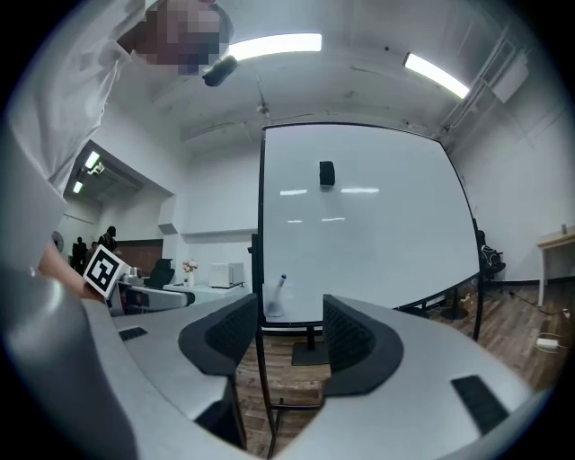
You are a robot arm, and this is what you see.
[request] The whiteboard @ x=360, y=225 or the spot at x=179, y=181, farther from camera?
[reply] The spot at x=179, y=181.
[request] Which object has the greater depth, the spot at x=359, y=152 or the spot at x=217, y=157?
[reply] The spot at x=217, y=157.
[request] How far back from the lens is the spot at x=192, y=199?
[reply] Approx. 2.06 m.
